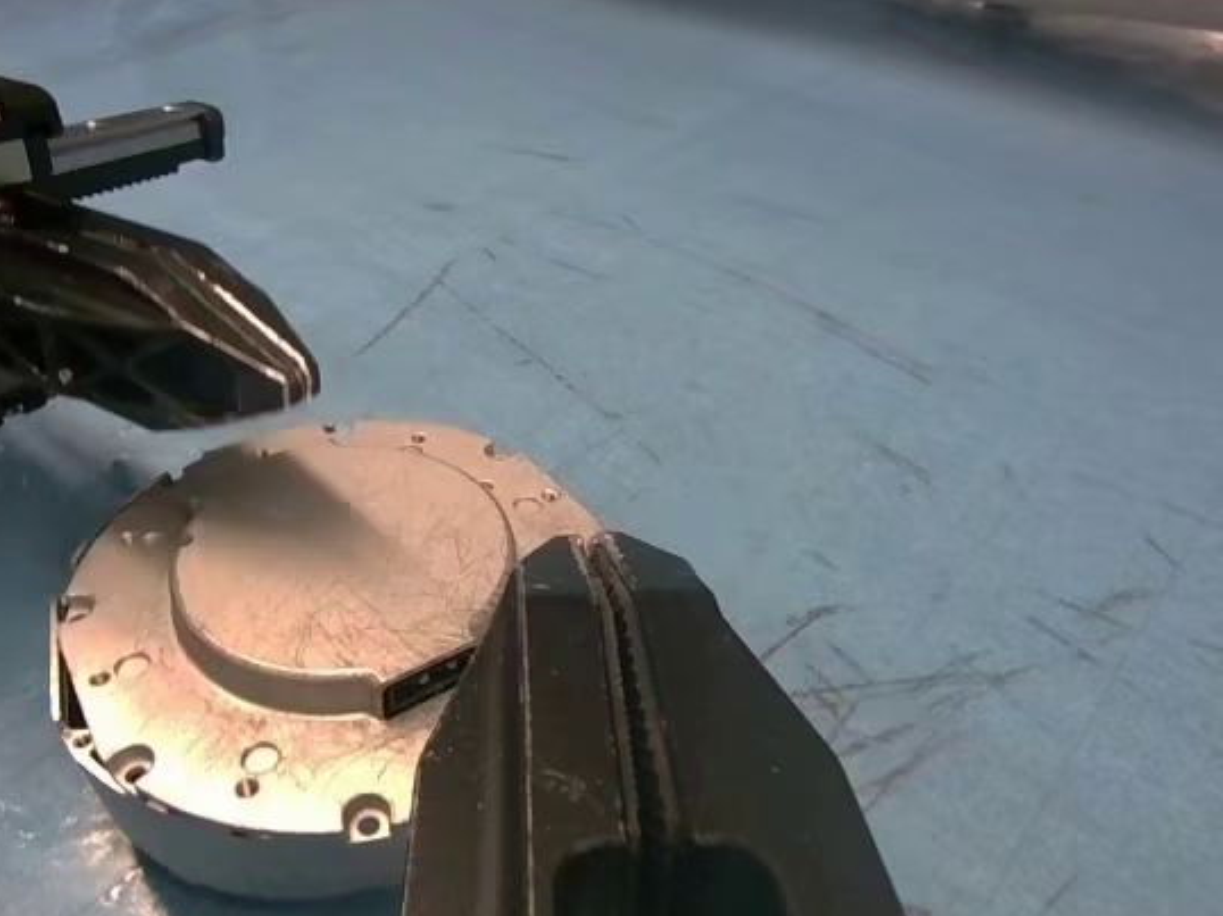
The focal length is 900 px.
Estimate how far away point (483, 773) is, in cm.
6.5
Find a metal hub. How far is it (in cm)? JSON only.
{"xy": [264, 630], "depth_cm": 13.8}
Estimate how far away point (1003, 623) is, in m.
0.203
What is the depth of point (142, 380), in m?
0.144
